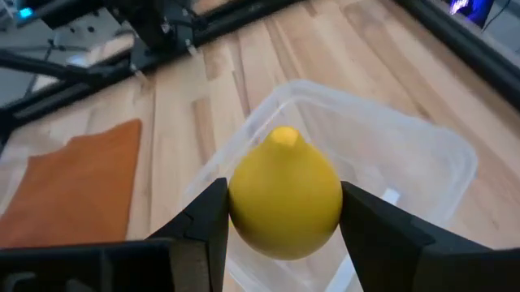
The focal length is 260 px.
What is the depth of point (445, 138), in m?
0.248
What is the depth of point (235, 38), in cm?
45.0
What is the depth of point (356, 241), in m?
0.094
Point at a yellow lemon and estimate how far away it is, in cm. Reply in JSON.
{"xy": [284, 195], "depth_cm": 8.2}
